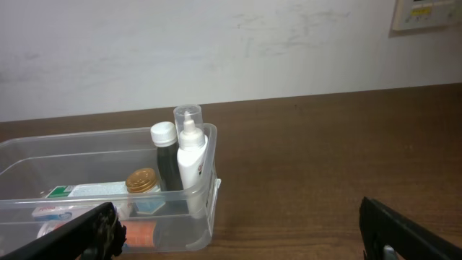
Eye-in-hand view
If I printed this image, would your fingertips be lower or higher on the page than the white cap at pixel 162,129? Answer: lower
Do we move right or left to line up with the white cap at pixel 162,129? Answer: left
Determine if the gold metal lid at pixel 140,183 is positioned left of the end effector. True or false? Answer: true
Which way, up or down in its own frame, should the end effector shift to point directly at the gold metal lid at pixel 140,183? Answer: down
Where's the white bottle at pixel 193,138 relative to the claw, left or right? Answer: left
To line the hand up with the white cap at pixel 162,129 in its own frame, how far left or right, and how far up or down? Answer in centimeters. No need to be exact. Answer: 8 centimeters to the left, 5 centimeters down
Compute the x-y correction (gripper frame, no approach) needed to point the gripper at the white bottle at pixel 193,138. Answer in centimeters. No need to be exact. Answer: 4 centimeters to the left, 5 centimeters down
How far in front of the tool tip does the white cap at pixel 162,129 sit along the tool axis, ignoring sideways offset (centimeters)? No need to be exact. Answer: around 18 centimeters
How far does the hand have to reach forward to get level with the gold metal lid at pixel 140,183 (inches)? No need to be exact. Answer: around 7 inches
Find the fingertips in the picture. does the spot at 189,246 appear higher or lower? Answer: lower
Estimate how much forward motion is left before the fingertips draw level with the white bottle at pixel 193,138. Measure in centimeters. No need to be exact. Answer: around 16 centimeters
